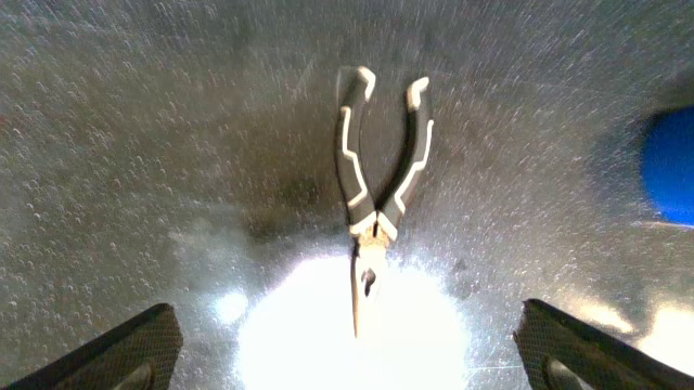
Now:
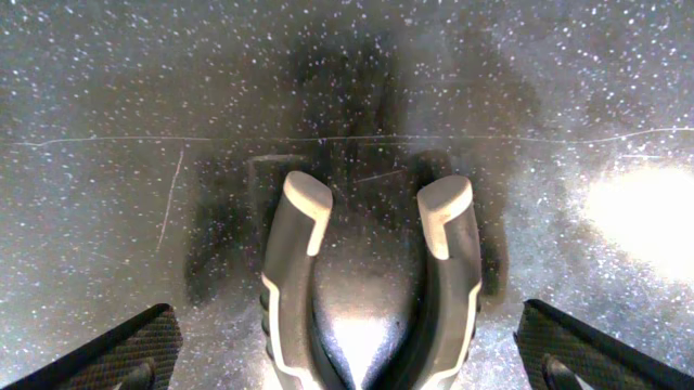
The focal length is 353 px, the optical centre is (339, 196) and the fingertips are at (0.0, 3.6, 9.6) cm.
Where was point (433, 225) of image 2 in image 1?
[413, 90]
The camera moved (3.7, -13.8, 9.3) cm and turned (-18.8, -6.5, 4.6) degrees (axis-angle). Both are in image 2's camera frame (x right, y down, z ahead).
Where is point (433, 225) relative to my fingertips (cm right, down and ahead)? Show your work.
In image 1: (413, 90)
Lens distortion: small
Corrected for the turn = (413, 90) rotated by (18.8, 6.5, -4.6) degrees = (458, -72)
Disparity in y = -72 − 225 = -297 px
Pixels from centre = -72 − 196 = -268 px
Depth = (focal length × move down − pixels from centre × move ahead) ÷ disparity = (353 × (-13.8) − (-268) × 9.3) ÷ (-297) = (-4871.4 − (-2492.4)) ÷ (-297) = -2379 ÷ (-297) = 8.0 cm
Right of the camera = (x − centre x) × depth ÷ focal length = (433 − 339) × 8.0 ÷ 353 = 2.1 cm
Down from the camera = (y − centre y) × depth ÷ focal length = (225 − 196) × 8.0 ÷ 353 = 0.7 cm
Offset = (right, down, depth) − fingertips = (2.1, 0.7, 8.0) − (0.0, 3.6, 9.6) = (2.1, -2.9, -1.6) cm
If I closed now, would that point be between the fingertips? no
